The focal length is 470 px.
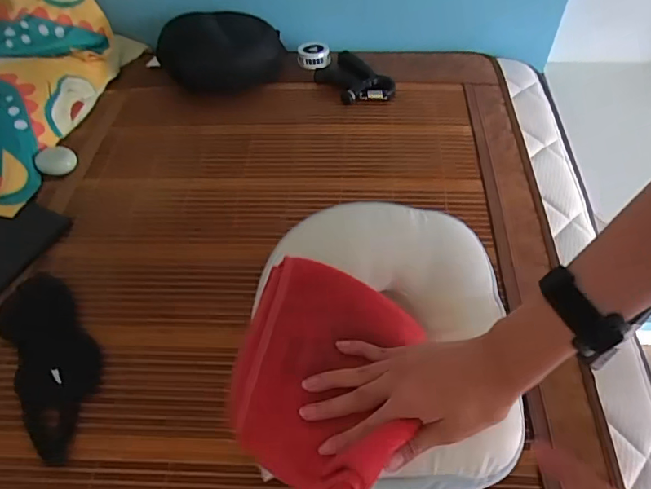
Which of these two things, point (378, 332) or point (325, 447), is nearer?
point (325, 447)

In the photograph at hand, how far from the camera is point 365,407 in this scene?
37.2cm

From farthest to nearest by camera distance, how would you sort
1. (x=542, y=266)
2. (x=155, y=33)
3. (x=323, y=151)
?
(x=155, y=33) → (x=323, y=151) → (x=542, y=266)

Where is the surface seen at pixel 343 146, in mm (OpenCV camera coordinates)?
(29, -156, 740)

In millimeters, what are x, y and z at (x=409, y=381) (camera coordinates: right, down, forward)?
(63, 102, 343)

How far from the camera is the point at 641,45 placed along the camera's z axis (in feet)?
2.97

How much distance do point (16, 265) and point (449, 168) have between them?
2.032 feet

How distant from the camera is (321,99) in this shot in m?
0.81

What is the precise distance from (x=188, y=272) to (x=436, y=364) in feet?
1.25

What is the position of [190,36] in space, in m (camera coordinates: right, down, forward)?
(-0.234, -0.361, 0.820)

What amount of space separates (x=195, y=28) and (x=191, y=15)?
0.05 m

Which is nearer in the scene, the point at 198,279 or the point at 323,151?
the point at 198,279

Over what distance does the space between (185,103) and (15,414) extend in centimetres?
54.1

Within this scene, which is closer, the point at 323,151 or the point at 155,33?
the point at 323,151

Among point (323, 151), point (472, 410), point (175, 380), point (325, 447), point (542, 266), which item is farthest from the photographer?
point (323, 151)

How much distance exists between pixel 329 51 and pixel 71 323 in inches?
25.11

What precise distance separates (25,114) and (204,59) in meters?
0.30

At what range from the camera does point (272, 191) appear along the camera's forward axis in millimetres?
693

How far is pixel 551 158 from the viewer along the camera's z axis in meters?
0.72

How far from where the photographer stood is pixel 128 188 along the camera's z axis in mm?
713

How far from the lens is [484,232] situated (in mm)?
618

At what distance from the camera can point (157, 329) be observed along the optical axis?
22.11 inches

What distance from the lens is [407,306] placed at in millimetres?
472
